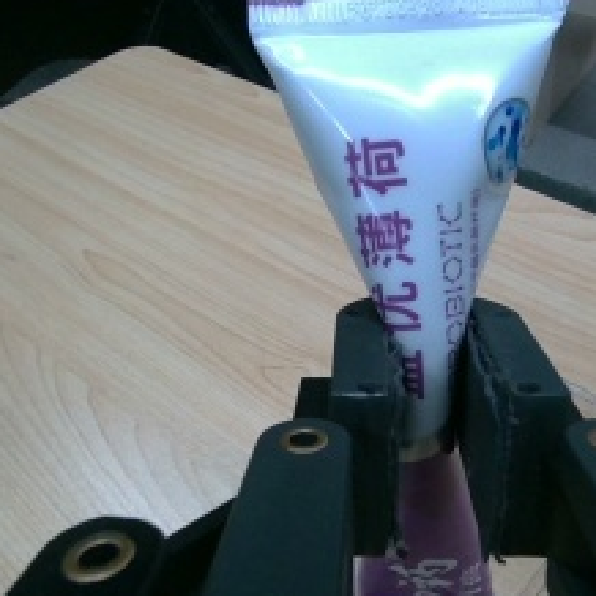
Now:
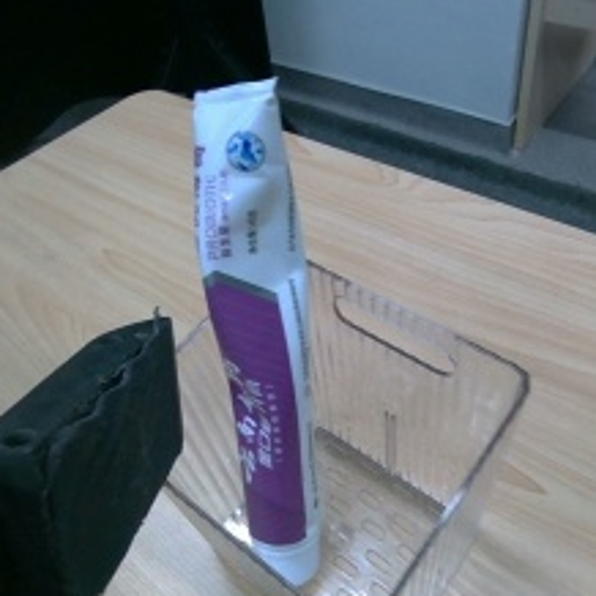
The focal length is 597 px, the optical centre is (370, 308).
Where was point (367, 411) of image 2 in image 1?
hidden
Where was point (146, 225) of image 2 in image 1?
[142, 219]
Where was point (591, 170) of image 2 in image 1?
out of view
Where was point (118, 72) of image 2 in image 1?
[91, 31]
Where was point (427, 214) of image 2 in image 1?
[510, 227]
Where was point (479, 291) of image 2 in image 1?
[593, 336]
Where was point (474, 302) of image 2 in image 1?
[588, 351]
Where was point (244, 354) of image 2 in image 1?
hidden
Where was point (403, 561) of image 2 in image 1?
out of view
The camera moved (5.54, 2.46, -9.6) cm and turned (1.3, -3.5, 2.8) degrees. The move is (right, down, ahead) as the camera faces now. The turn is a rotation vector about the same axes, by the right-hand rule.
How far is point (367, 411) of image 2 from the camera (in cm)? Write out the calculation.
Match in image 1: hidden, so can't triangulate
Estimated depth ≈ 26.2 cm
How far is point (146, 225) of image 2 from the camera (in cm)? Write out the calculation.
Match in image 1: (142, 219)
Lens distortion: small
With the camera's turn undone = (142, 219) rotated by (-1.3, 3.5, -2.8) degrees = (180, 245)
Disparity in x = 180 - 146 = 34 px
Pixels from centre = 180 - 370 = -190 px
Depth = (focal length × move right - pixels from centre × move ahead) / disparity = (597 × 5.54 - (-190) × (-9.6)) / 34 = (3307.38 - 1824) / 34 = 1483.38 / 34 = 43.6 cm
